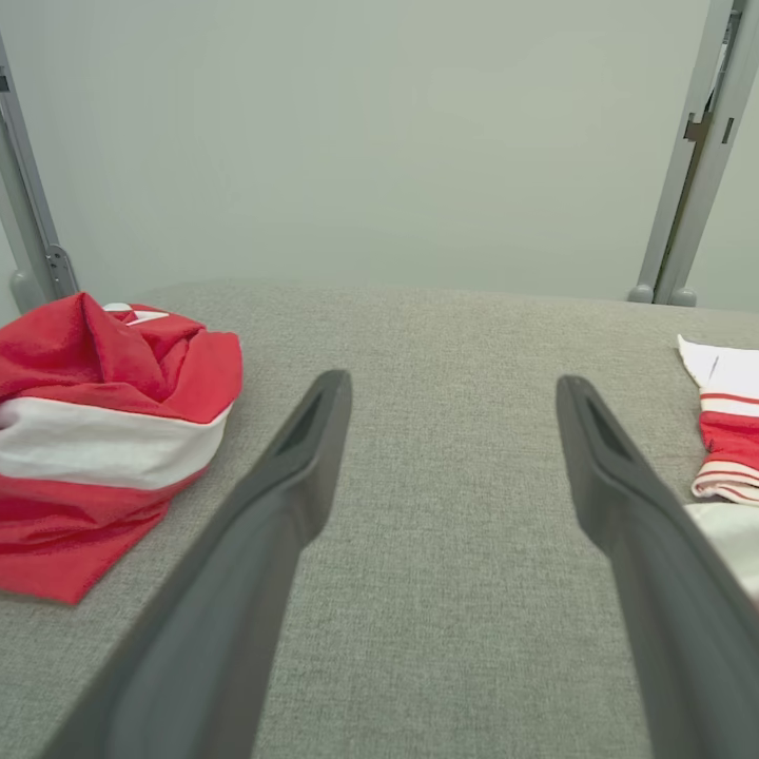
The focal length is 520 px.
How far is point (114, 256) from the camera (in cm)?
85.2
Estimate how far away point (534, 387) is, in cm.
32.9
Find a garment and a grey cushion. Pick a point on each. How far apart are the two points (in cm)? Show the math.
Garment: at (51, 430), depth: about 19.5 cm
Grey cushion: at (453, 652), depth: about 19.2 cm
Difference in the image plane: about 17.6 cm
Depth difference = 19.5 - 19.2 = 0.3 cm
Distance = sqrt(difference in the image plane^2 + depth difference^2) = sqrt(17.6^2 + 0.3^2) = 17.6 cm
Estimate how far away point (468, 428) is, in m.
0.293
